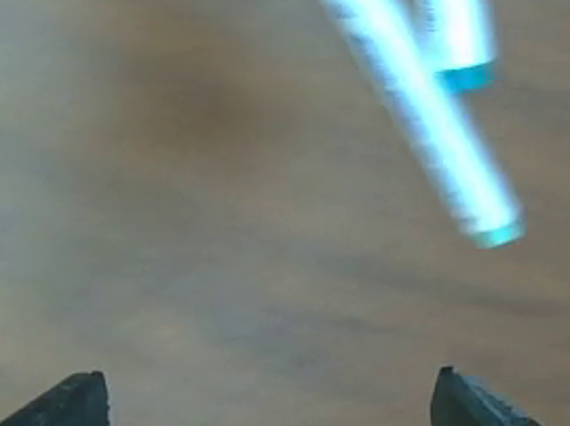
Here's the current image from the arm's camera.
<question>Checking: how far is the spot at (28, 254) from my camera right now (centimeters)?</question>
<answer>22 cm.</answer>
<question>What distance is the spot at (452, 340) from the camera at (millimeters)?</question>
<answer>252 mm.</answer>
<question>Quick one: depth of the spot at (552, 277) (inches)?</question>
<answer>10 in.</answer>
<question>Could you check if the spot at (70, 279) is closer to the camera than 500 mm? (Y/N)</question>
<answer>Y.</answer>
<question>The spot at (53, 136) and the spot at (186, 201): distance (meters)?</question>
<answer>0.04 m.</answer>
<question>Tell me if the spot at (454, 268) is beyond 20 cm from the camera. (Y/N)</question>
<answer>Y.</answer>
